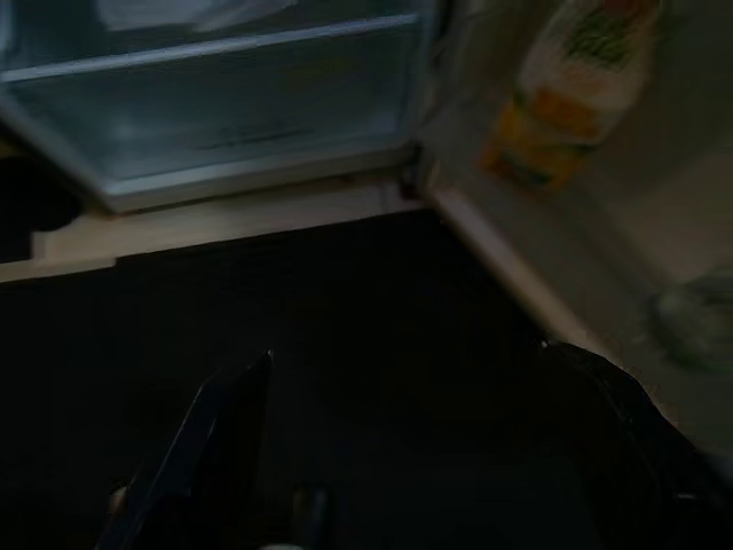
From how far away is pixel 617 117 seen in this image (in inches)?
10.83

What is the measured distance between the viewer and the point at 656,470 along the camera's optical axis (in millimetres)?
67

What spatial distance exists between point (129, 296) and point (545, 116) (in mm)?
500

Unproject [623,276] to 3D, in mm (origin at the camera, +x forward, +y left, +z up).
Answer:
(354, -199, -4)

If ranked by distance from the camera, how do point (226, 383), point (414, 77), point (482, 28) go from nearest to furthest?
point (226, 383), point (482, 28), point (414, 77)

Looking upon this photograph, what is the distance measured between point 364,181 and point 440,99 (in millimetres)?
221

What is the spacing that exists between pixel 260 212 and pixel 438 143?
26.7 centimetres

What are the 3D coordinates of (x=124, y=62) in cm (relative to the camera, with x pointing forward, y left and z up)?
(39.4, 20.6, 17.9)

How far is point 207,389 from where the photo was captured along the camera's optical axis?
8.3 cm

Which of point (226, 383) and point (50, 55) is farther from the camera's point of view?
point (50, 55)

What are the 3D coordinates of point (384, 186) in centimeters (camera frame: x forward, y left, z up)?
(60.3, -2.5, 11.1)

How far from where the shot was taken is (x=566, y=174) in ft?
1.10

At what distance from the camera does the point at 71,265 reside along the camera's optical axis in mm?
572

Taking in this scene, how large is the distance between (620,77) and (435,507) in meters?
0.43

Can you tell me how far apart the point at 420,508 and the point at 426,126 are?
0.39m

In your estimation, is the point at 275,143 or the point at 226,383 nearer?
the point at 226,383

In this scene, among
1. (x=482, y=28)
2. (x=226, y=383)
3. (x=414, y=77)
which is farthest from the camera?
(x=414, y=77)

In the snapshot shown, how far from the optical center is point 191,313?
1.817 feet

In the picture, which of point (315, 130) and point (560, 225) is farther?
point (315, 130)

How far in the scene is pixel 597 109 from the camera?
10.65 inches

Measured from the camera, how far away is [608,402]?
0.08 meters

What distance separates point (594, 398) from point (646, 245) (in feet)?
0.99

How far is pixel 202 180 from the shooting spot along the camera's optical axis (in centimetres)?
54.6
